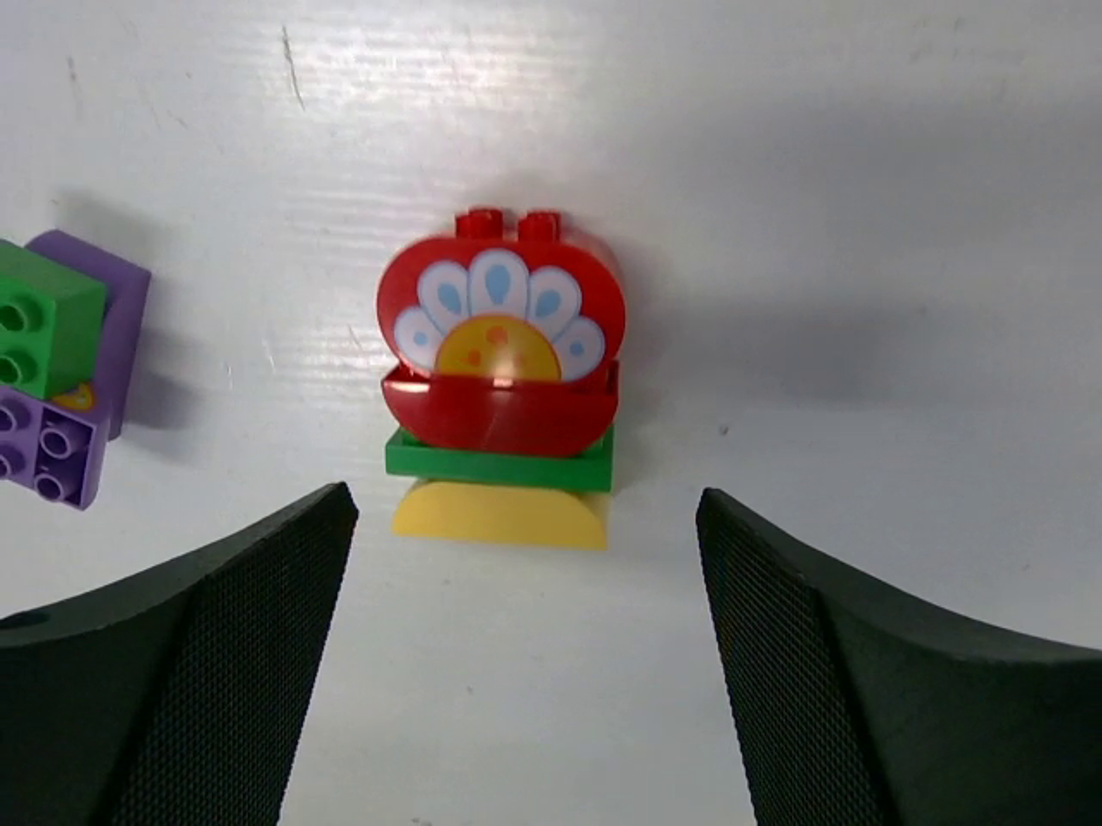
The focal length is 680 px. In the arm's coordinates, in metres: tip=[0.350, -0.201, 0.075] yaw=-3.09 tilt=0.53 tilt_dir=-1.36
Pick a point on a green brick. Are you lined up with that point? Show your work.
Green brick: pixel (52, 305)
Spot straight below the gripper: (539, 440)
Error right in the picture ≈ -0.127 m
Error up in the picture ≈ 0.034 m
Picture right, in the arm's axes = (cos(yaw), sin(yaw)) = (cos(-3.09), sin(-3.09)) = (-0.999, -0.052)
Picture up, in the arm's axes = (-sin(yaw), cos(yaw)) = (0.052, -0.999)
Move = error right × picture right + error up × picture up = -0.127 × (-0.999, -0.052) + 0.034 × (0.052, -0.999) = (0.129, -0.027) m
Goal = tip + move = (0.350, -0.201) + (0.129, -0.027) = (0.479, -0.228) m
Distance to move = √(0.129² + (-0.027)²) = 0.132 m
Lined up (within 0.02 m)? 0.132 ≥ 0.02, so no
